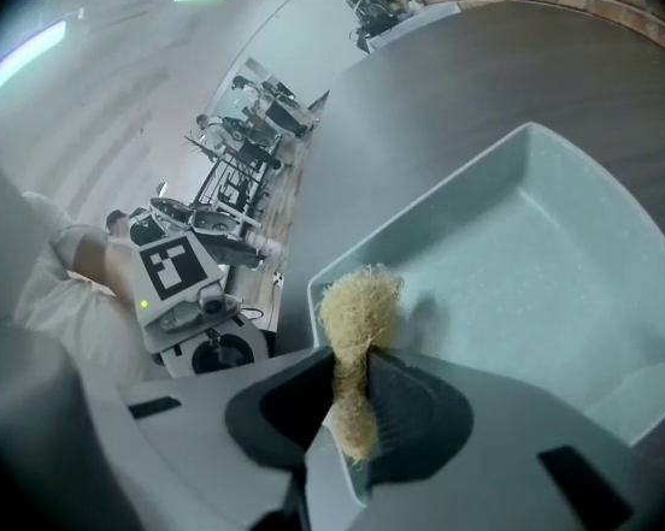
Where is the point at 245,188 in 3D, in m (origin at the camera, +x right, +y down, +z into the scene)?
(-1.559, -1.339, 2.937)

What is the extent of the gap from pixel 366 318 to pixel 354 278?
25 mm

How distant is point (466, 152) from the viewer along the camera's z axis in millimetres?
120

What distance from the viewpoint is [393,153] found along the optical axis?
0.182 m

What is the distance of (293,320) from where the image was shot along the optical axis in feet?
0.690

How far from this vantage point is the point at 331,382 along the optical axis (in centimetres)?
10.0

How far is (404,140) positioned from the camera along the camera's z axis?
6.96 inches

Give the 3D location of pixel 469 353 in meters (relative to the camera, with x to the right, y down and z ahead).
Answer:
(0.080, 0.054, 0.086)

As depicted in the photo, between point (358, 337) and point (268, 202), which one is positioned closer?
point (358, 337)

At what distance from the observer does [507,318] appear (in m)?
0.076

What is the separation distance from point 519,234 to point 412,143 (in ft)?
0.486

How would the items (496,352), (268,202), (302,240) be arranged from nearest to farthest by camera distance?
1. (496,352)
2. (302,240)
3. (268,202)

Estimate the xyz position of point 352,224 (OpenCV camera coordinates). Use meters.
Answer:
(0.021, -0.044, 0.191)

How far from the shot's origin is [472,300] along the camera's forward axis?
0.093 metres

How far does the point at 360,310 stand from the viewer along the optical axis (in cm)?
10.3

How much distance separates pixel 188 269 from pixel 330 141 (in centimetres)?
31.0

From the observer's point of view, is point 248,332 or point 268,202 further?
point 268,202

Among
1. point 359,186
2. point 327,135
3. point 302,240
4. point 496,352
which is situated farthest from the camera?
point 327,135

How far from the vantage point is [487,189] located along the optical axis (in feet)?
0.280

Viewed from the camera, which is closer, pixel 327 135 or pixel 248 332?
pixel 248 332

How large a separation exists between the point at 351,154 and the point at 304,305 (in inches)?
8.61

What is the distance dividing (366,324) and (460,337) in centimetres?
6.0

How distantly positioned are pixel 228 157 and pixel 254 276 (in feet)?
8.130
